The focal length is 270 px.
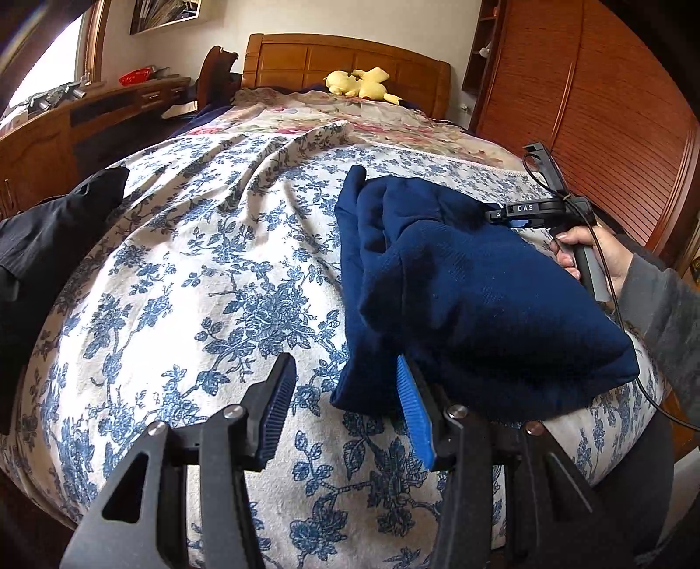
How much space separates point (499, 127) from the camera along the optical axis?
4.011 ft

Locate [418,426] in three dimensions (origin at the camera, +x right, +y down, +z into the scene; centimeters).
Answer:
(2.3, 4.4, 7.7)

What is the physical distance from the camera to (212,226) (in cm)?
25.5

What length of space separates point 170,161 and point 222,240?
1.070 ft

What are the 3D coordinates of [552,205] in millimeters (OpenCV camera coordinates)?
(250, -104, 246)

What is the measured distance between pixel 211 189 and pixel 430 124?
4.697 feet

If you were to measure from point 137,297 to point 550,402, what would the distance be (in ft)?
1.039

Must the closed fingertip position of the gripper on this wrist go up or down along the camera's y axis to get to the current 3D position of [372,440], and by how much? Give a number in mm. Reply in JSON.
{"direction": "down", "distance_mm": 37}

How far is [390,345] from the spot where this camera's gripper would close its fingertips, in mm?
23

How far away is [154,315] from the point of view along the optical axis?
154mm

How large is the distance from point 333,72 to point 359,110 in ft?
1.392

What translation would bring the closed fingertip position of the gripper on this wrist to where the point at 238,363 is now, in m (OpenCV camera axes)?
(-0.060, 0.005, 0.005)

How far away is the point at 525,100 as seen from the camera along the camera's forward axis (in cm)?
95.3

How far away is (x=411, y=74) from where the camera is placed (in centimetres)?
141.9

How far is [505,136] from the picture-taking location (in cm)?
118.6

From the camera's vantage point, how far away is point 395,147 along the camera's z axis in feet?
2.170

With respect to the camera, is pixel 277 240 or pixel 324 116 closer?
pixel 277 240

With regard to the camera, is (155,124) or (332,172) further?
(155,124)

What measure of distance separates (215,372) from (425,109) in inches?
82.51

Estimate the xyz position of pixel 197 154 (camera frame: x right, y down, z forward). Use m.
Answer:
(-0.305, -0.276, 0.431)

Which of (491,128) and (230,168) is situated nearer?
(230,168)

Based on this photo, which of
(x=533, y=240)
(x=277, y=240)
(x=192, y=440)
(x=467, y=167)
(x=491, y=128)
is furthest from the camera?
(x=491, y=128)

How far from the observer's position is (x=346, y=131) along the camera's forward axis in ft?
1.933

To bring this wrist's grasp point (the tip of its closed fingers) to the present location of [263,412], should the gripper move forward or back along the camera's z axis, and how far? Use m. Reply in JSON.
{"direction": "back", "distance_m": 0.054}

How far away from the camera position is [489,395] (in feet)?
0.438

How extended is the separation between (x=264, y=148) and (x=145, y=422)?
1.549 ft

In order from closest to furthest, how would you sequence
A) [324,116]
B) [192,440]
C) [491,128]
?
1. [192,440]
2. [324,116]
3. [491,128]
